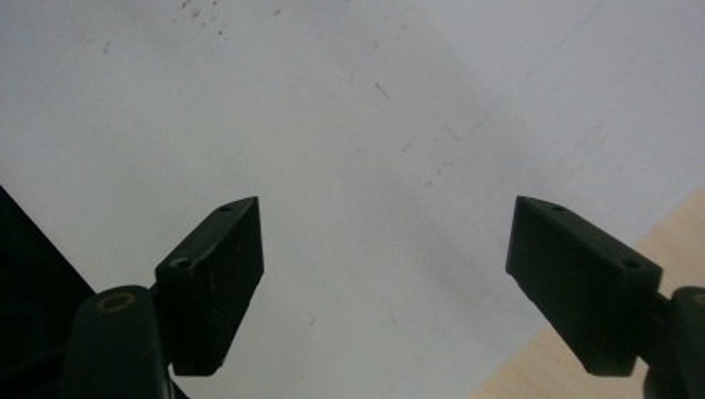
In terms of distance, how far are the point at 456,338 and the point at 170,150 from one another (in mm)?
228

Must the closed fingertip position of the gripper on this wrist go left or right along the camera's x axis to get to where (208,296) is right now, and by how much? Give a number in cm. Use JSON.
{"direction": "left", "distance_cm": 3.8}

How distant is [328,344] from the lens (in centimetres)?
23.8

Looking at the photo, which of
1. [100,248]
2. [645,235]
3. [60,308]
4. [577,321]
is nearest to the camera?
[577,321]

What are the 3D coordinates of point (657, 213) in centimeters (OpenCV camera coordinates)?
(19.1, 0.9, 22.4)

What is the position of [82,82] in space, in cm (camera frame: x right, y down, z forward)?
(-19.0, -8.2, 25.2)

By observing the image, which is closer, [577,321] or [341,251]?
[577,321]

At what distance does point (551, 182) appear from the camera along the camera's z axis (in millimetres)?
229

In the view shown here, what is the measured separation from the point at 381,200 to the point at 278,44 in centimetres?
12.6

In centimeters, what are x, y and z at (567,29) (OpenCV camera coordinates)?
(13.8, -10.9, 22.9)

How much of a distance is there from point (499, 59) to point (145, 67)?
23.9 centimetres

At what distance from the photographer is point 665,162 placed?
0.224 meters

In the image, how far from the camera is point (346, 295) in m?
0.237

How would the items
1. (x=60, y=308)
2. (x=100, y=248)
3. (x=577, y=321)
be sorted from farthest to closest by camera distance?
(x=60, y=308)
(x=100, y=248)
(x=577, y=321)

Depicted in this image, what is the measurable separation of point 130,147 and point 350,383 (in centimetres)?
21.9

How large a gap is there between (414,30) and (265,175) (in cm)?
13.7

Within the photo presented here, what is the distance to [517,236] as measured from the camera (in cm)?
10.2

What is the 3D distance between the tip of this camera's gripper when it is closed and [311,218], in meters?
0.132

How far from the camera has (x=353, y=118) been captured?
0.782ft

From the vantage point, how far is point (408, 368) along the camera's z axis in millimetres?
234

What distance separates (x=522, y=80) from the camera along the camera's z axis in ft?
0.758

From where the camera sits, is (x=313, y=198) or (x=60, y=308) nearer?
(x=313, y=198)

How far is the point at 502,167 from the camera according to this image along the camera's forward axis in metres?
0.231

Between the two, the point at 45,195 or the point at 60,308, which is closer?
the point at 45,195

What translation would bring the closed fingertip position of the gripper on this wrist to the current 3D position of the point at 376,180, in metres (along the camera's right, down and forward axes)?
(0.007, -0.019, 0.124)

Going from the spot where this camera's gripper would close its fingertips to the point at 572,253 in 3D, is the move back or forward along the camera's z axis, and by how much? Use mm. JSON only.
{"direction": "back", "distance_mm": 34}

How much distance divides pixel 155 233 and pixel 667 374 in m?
0.265
